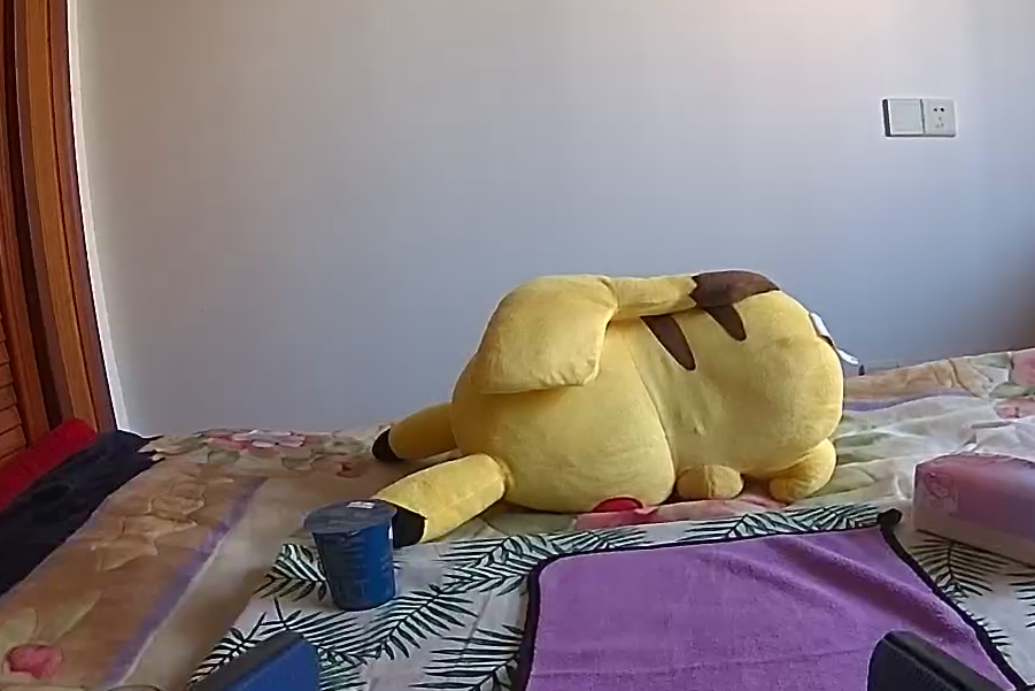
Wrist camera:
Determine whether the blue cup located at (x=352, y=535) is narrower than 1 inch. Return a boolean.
False
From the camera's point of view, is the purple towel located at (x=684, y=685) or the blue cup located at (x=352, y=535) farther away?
blue cup
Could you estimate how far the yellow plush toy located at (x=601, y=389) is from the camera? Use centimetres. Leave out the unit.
79.6
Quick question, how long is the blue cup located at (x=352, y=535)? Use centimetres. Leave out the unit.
7.9
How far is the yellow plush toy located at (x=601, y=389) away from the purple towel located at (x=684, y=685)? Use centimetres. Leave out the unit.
37.3
